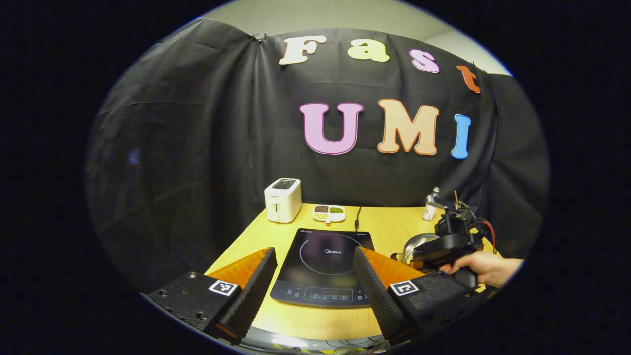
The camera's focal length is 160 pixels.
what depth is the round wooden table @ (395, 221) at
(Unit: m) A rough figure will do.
0.65 meters
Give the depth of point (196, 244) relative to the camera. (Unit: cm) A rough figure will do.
50 centimeters
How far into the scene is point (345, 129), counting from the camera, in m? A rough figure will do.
0.72 meters
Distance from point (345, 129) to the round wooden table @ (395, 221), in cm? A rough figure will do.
55 centimeters
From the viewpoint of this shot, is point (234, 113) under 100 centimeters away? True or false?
True
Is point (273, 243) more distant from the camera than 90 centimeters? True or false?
False
